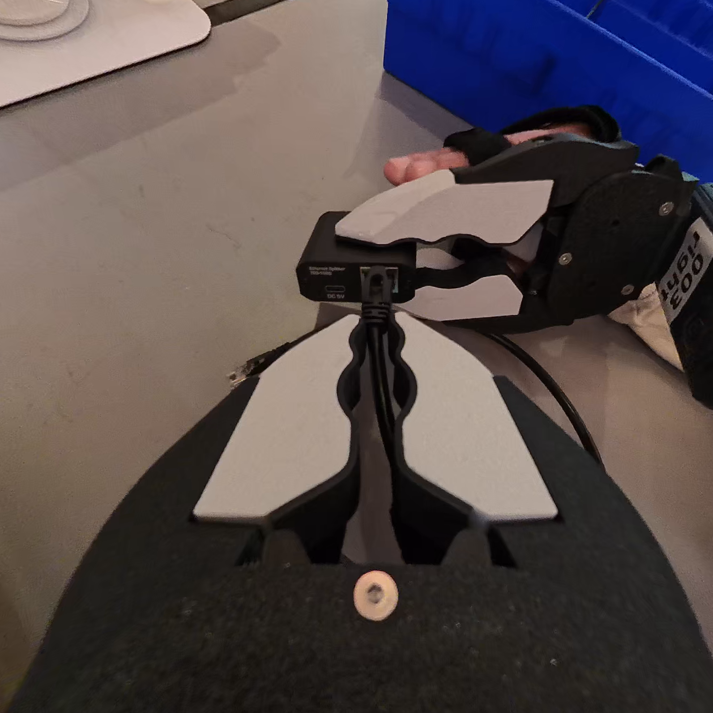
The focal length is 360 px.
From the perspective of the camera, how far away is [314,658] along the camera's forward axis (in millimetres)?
45

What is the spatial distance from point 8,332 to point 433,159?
0.791 ft

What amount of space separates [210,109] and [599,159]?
277 millimetres

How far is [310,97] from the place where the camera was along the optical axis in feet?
0.976

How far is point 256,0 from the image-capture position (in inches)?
12.93

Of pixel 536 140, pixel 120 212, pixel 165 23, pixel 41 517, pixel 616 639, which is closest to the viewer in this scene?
pixel 616 639

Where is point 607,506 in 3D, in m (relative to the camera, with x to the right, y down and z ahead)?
(0.045, 0.026, 0.062)

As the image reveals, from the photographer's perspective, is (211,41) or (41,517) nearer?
(41,517)

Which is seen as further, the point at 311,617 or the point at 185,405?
the point at 185,405

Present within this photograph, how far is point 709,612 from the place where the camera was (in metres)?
0.201

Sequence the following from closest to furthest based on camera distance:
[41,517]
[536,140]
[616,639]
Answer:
[616,639], [536,140], [41,517]

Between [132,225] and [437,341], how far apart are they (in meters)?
0.228

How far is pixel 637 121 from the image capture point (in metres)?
0.228

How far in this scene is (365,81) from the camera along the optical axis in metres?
0.312

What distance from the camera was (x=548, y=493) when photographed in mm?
65

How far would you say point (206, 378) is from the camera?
21.3 cm

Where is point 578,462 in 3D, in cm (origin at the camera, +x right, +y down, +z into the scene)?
(4.4, 2.1, 7.0)

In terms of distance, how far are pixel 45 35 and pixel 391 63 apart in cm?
26.0

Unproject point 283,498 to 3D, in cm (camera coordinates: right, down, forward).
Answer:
(-1.3, 2.5, 6.7)

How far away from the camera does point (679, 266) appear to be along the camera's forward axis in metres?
0.144

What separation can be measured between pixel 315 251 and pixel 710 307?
15.3 centimetres

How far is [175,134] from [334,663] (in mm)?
324
